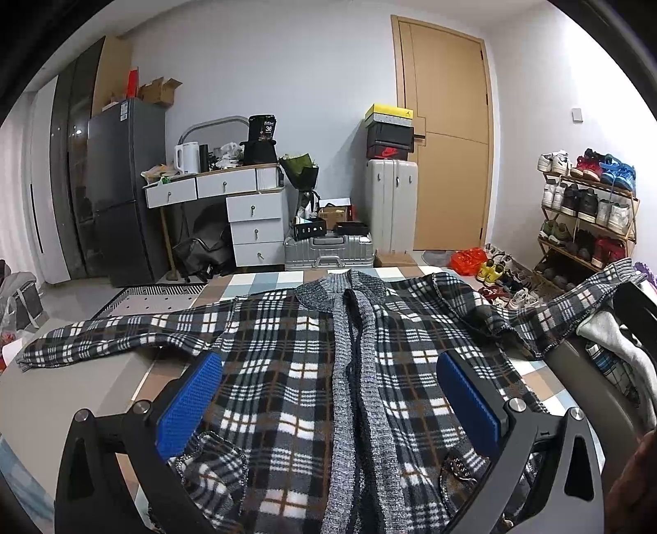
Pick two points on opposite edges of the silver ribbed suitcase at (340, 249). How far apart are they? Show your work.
Real size ≈ 44.5 cm
Edges: (284, 252), (373, 248)
Apparent size = sqrt((373 - 284)^2 + (252 - 248)^2) = 89 px
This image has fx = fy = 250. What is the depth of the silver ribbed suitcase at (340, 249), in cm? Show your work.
Distance = focal length * real size / apparent size = 250 * 44.5 / 89 = 125.0 cm
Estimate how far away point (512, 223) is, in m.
1.56
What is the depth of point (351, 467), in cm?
19.0
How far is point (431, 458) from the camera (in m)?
0.20
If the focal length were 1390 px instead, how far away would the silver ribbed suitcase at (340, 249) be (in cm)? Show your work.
Distance = focal length * real size / apparent size = 1390 * 44.5 / 89 = 695.0 cm
